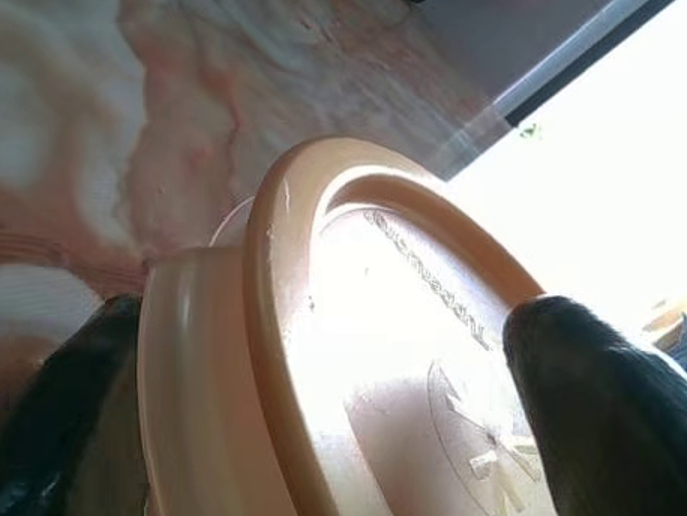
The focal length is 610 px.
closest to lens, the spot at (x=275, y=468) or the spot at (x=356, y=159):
The spot at (x=275, y=468).
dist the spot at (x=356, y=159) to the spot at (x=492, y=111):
634 mm.
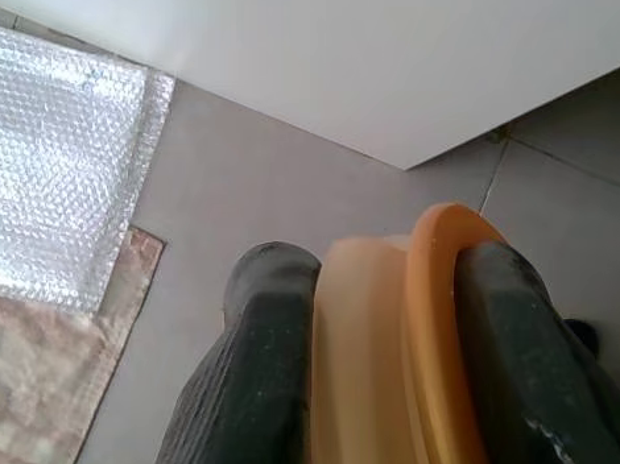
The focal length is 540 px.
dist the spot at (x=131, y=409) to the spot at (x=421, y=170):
442 mm.
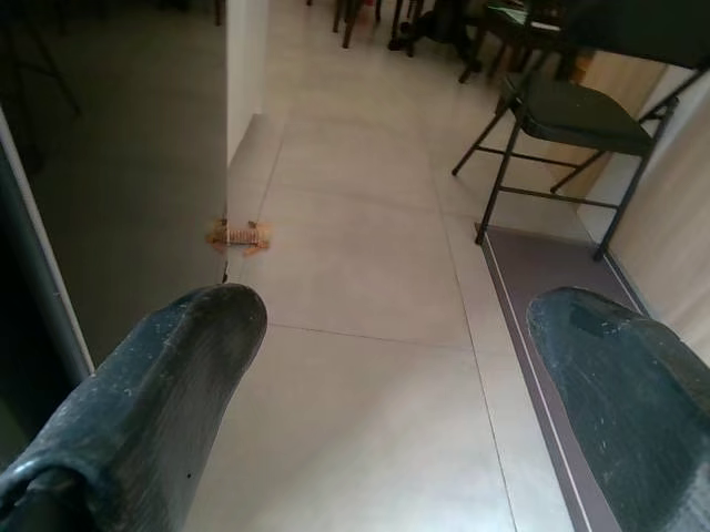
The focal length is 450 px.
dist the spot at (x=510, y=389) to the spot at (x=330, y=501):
475 mm.
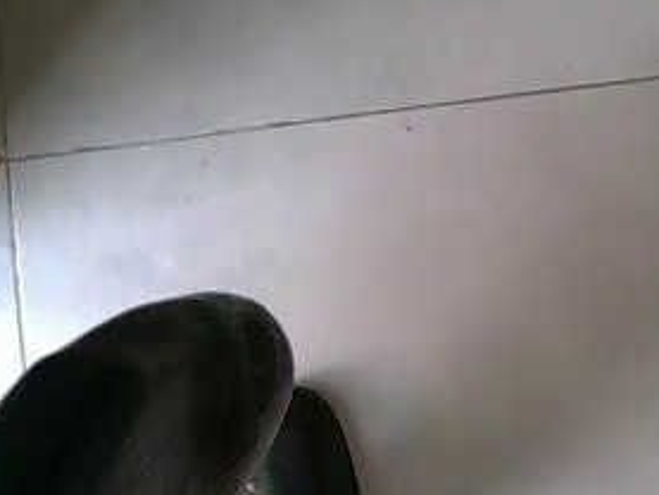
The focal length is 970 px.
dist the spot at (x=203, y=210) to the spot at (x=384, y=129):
135 mm.
